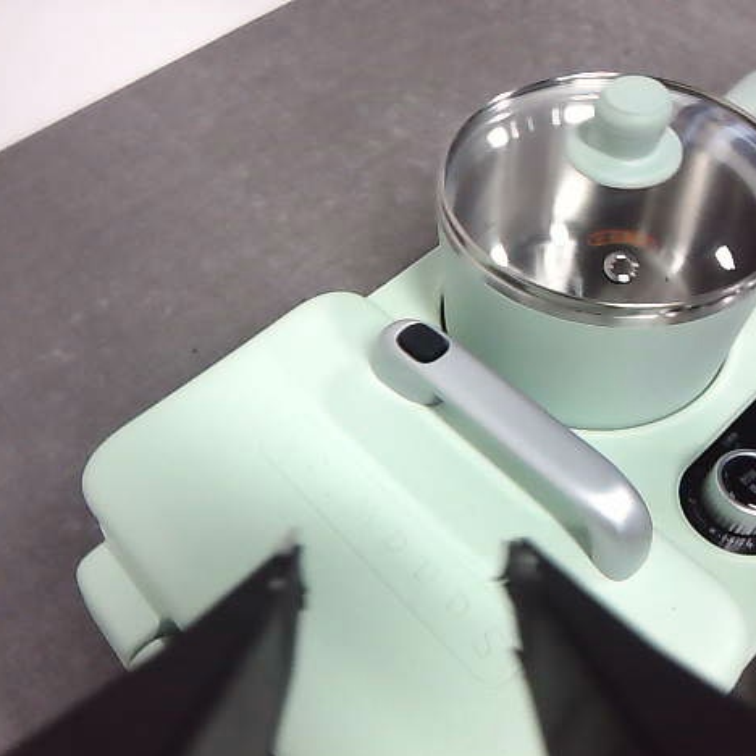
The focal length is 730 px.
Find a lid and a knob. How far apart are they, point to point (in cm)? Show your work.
Lid: at (611, 201), depth ≈ 33.2 cm
Knob: at (747, 488), depth ≈ 31.8 cm
Offset in the image plane ≈ 13.9 cm
Depth offset = 33.2 − 31.8 = 1.4 cm
Total distance = √(offset in the image plane² + depth offset²) = √(13.9² + 1.4²) = 14.0 cm
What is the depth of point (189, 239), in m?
0.53
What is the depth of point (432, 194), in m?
0.55
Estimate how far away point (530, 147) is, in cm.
35.4
